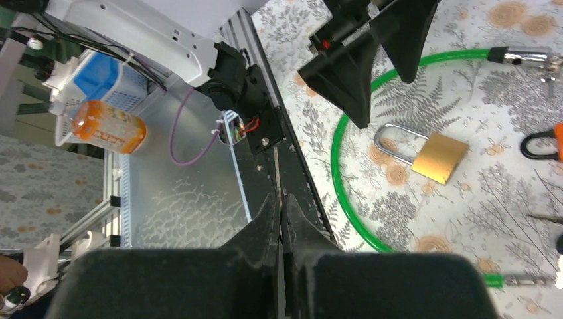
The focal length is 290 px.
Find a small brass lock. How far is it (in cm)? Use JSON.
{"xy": [442, 151], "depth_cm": 35.2}
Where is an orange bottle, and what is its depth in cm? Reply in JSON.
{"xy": [108, 129], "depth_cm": 68.3}
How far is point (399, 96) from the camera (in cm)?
42.1
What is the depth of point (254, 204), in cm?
50.1
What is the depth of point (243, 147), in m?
0.56
